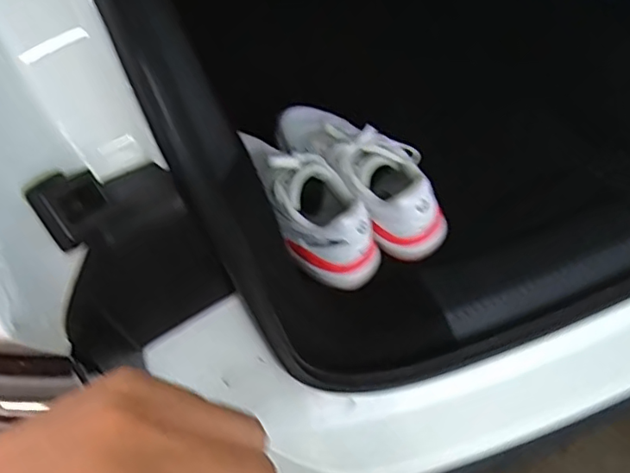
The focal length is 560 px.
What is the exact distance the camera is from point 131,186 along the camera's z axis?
1.155ft

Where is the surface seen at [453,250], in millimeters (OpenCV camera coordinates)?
(178, 18, 712)

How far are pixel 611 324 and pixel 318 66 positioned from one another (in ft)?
2.255

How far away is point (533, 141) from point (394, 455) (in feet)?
1.490

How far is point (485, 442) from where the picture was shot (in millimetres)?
668

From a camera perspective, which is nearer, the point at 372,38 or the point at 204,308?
the point at 204,308

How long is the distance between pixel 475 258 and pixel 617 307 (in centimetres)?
17.6

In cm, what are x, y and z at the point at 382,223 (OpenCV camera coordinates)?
(7.9, -1.5, 64.4)

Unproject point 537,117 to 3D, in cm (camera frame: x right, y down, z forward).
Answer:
(31.2, -16.7, 78.1)

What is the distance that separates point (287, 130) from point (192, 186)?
1.373 ft

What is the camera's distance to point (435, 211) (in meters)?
0.652

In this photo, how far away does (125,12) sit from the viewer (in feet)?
1.059

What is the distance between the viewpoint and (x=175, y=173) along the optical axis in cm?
35.6

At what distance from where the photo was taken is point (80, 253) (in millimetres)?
317

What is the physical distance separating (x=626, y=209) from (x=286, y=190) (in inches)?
17.72

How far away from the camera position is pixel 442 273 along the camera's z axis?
69.8 centimetres

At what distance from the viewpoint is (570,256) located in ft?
2.307

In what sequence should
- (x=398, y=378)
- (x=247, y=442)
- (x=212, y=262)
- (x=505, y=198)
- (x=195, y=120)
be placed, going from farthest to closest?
(x=505, y=198)
(x=398, y=378)
(x=212, y=262)
(x=195, y=120)
(x=247, y=442)

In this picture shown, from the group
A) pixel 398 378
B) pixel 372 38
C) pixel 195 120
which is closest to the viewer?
pixel 195 120

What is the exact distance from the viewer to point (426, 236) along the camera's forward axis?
0.673 meters

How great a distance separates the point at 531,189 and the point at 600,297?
0.161 meters

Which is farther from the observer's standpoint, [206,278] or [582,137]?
[582,137]
